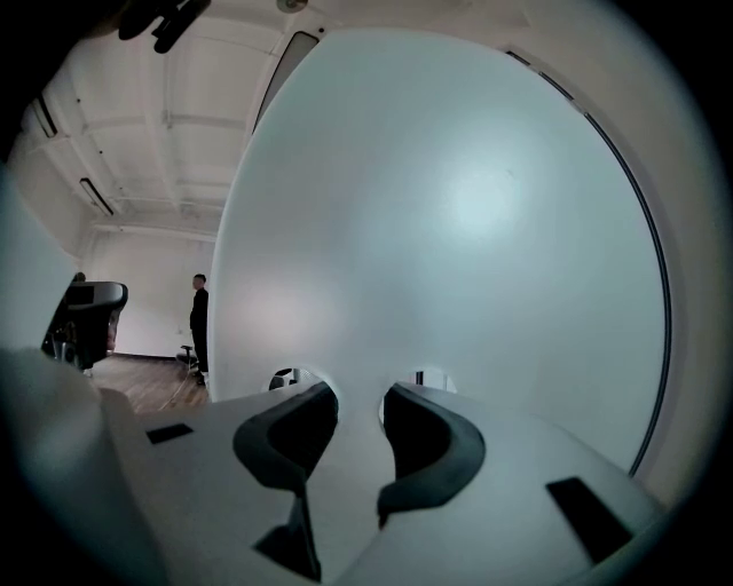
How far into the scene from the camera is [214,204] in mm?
2982

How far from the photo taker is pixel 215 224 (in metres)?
3.218
